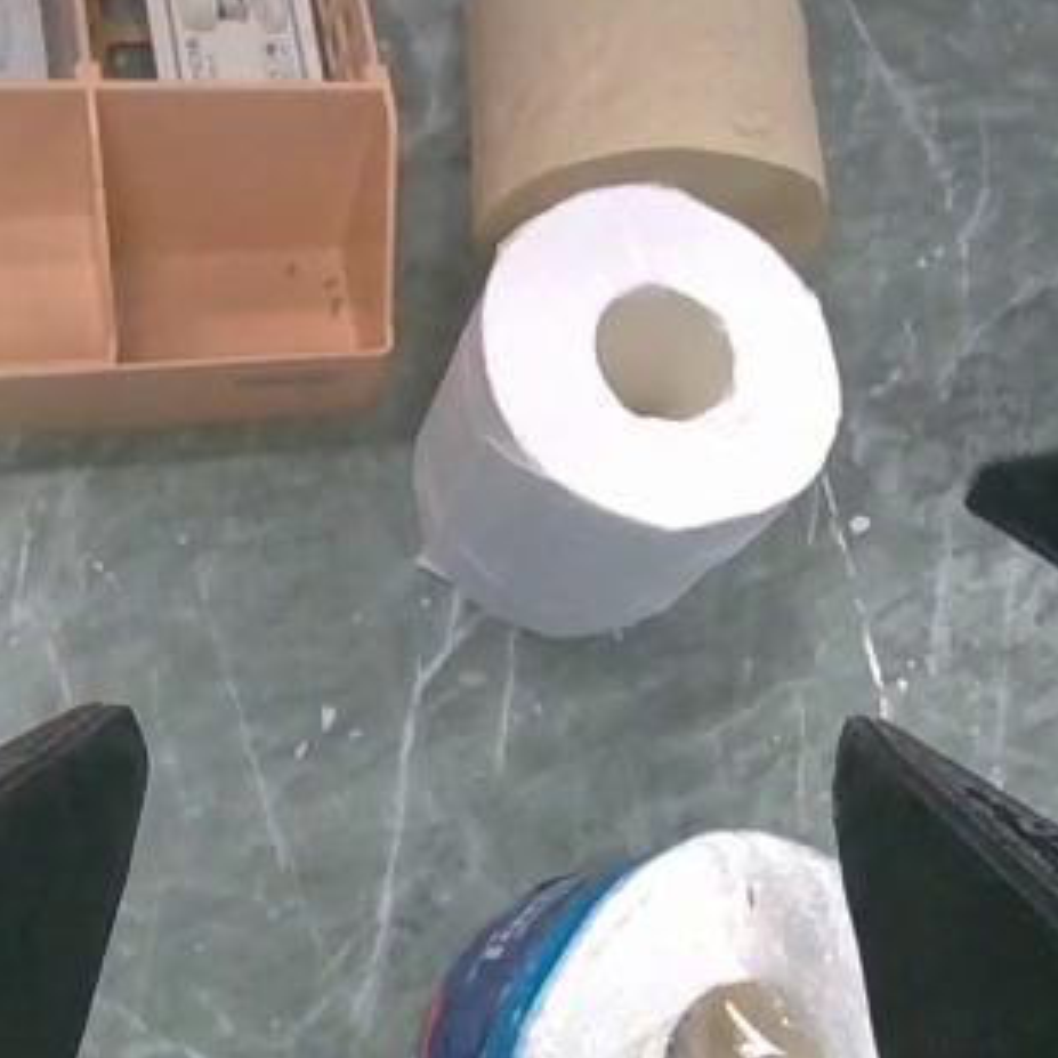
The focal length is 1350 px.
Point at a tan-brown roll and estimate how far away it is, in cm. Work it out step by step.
Location: (635, 32)
Opposite edges: (472, 77), (807, 65)
Size in the image = √((807 - 472)² + (77 - 65)²) = 335 px
True size ≈ 10.7 cm
Distance from the camera = focal length · true size / size in the image = 1350 · 10.7 / 335 = 43.1 cm
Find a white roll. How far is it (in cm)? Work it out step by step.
Location: (635, 402)
Opposite edges: (541, 632), (722, 218)
Size in the image = √((722 - 541)² + (632 - 218)²) = 452 px
True size ≈ 13.8 cm
Distance from the camera = focal length · true size / size in the image = 1350 · 13.8 / 452 = 41.2 cm
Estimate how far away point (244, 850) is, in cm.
39.5
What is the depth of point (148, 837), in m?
0.389
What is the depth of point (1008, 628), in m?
0.491
